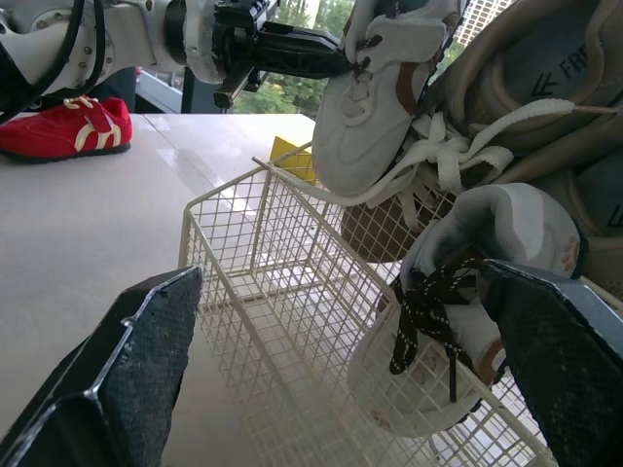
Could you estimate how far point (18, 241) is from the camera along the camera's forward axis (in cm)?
35.0

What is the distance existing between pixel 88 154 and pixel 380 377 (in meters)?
0.474

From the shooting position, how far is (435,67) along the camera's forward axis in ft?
0.733

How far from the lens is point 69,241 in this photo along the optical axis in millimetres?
366

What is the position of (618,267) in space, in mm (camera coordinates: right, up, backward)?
(142, -14, -172)

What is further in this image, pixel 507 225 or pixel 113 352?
pixel 507 225

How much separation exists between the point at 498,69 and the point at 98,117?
478mm

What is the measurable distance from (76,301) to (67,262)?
5.0 cm

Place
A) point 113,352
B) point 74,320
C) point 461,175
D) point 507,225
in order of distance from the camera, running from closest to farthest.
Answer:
point 113,352 < point 507,225 < point 461,175 < point 74,320

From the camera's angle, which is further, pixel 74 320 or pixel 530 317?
pixel 74 320

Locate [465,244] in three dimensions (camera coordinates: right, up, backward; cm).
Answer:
(7.0, -0.4, -17.0)

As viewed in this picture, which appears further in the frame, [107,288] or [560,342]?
[107,288]

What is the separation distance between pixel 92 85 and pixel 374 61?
0.202 meters

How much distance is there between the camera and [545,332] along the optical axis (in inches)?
2.94

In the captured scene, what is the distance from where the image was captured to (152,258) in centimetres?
37.4

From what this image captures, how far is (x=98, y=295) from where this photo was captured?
1.062 ft

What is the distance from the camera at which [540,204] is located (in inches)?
5.84

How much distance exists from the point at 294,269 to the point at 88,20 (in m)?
0.265

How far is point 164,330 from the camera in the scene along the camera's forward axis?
0.077 metres

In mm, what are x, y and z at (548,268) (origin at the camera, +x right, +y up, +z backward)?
(91, -12, -144)

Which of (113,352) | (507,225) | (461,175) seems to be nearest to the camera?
(113,352)

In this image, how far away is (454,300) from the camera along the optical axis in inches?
6.16

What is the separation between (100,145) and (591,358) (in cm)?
56.0
